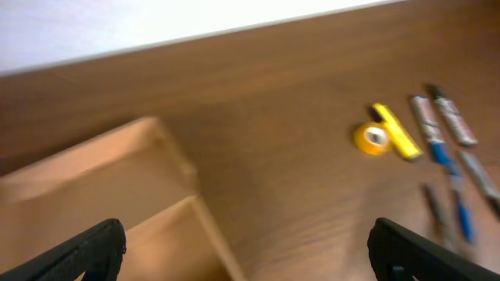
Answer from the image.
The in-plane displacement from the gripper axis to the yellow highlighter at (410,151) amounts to 11.0 in right and 5.5 in down.
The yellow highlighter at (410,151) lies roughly 17.6 in from the fingertips.
